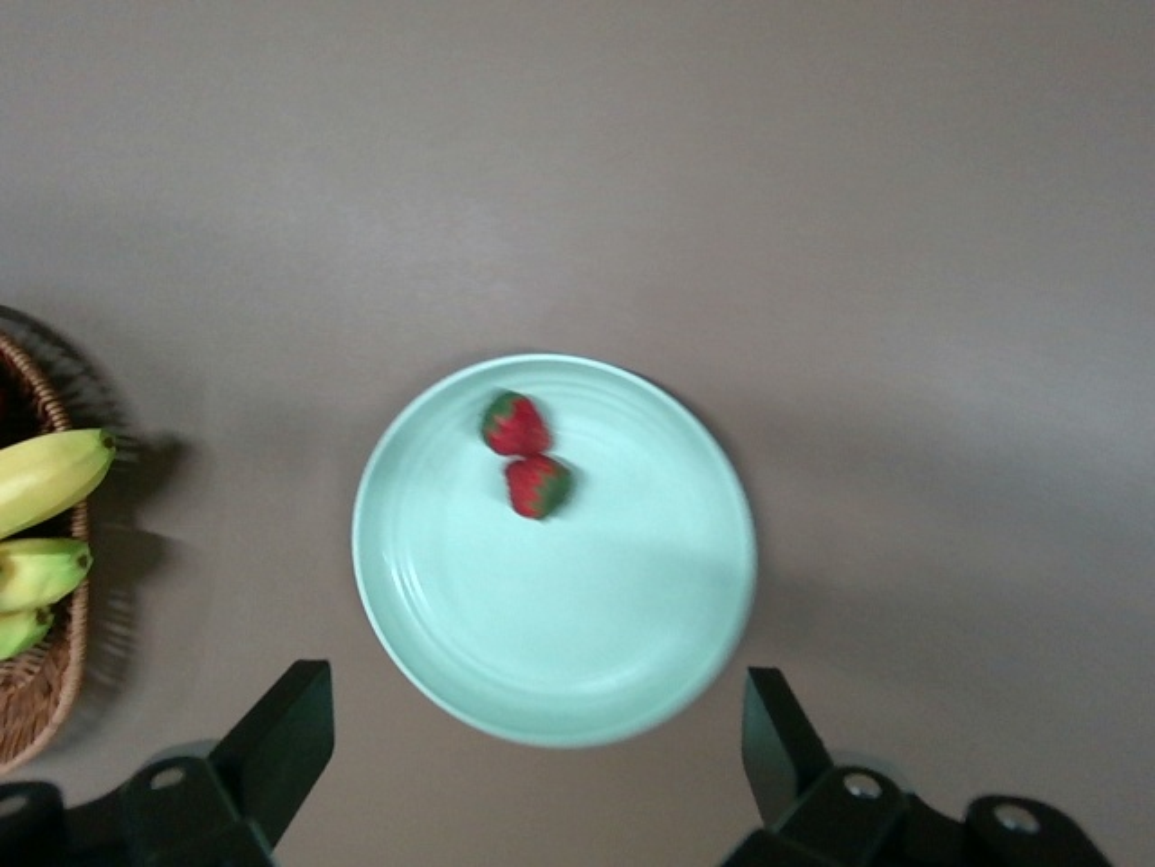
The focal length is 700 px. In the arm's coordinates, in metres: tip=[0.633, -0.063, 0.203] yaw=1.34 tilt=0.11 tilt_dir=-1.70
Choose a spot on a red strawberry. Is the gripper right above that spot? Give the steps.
Red strawberry: pixel (538, 483)
Going straight down, the gripper lands at: (605, 525)
Gap right in the image ≈ -0.029 m
Gap up in the image ≈ 0.025 m
Image right, in the arm's axes = (cos(yaw), sin(yaw)) = (cos(1.34), sin(1.34)) = (0.229, 0.973)
Image up, in the arm's axes = (-sin(yaw), cos(yaw)) = (-0.973, 0.229)
Move = gap right × image right + gap up × image up = -0.029 × (0.229, 0.973) + 0.025 × (-0.973, 0.229) = (-0.031, -0.022) m
Target = tip + move = (0.633, -0.063) + (-0.031, -0.022) = (0.602, -0.085) m
Distance to move = √((-0.031)² + (-0.022)²) = 0.038 m
Lined up (within 0.02 m)? 0.038 ≥ 0.02, so no
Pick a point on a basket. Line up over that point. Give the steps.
Basket: pixel (38, 678)
Going straight down, the gripper lands at: (605, 525)
Gap right in the image ≈ -0.333 m
Gap up in the image ≈ -0.092 m
Image right, in the arm's axes = (cos(yaw), sin(yaw)) = (cos(1.34), sin(1.34)) = (0.229, 0.973)
Image up, in the arm's axes = (-sin(yaw), cos(yaw)) = (-0.973, 0.229)
Move = gap right × image right + gap up × image up = -0.333 × (0.229, 0.973) + (-0.092) × (-0.973, 0.229) = (0.013, -0.345) m
Target = tip + move = (0.633, -0.063) + (0.013, -0.345) = (0.646, -0.408) m
Distance to move = √(0.013² + (-0.345)²) = 0.345 m
Lined up to begin with (within 0.02 m)? 0.345 ≥ 0.02, so no
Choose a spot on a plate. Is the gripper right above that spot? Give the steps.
Plate: pixel (571, 627)
Going straight down, the gripper lands at: (605, 525)
Gap right in the image ≈ -0.019 m
Gap up in the image ≈ -0.055 m
Image right, in the arm's axes = (cos(yaw), sin(yaw)) = (cos(1.34), sin(1.34)) = (0.229, 0.973)
Image up, in the arm's axes = (-sin(yaw), cos(yaw)) = (-0.973, 0.229)
Move = gap right × image right + gap up × image up = -0.019 × (0.229, 0.973) + (-0.055) × (-0.973, 0.229) = (0.049, -0.031) m
Target = tip + move = (0.633, -0.063) + (0.049, -0.031) = (0.682, -0.094) m
Distance to move = √(0.049² + (-0.031)²) = 0.058 m
Lined up (within 0.02 m)? 0.058 ≥ 0.02, so no
